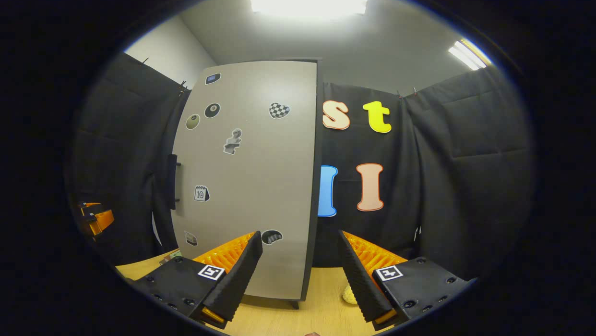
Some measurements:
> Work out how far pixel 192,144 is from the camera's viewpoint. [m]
approx. 0.32 m
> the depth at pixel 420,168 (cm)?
approx. 68 cm
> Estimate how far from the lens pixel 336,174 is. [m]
approx. 0.76 m
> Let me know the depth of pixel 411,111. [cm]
approx. 78 cm
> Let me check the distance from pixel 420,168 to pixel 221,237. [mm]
approx. 980 mm
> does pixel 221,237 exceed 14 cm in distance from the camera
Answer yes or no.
yes
